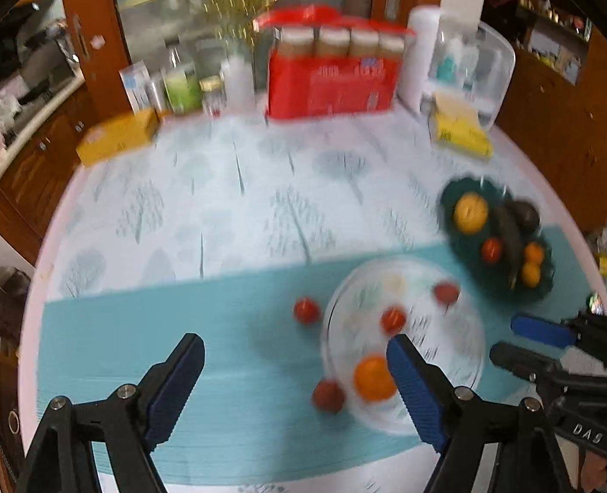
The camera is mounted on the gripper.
<question>Range to the point at (x=76, y=268)?
A. 8.8 cm B. 51.7 cm C. 28.7 cm D. 15.9 cm</question>
<answer>C</answer>
<question>Which of the point at (x=177, y=313) and the point at (x=271, y=226) is the camera farther from?
A. the point at (x=271, y=226) B. the point at (x=177, y=313)</question>
<answer>A</answer>
<question>Order the point at (x=131, y=270) and the point at (x=200, y=360) by distance to the camera: which is closest?
A. the point at (x=131, y=270) B. the point at (x=200, y=360)</question>
<answer>B</answer>
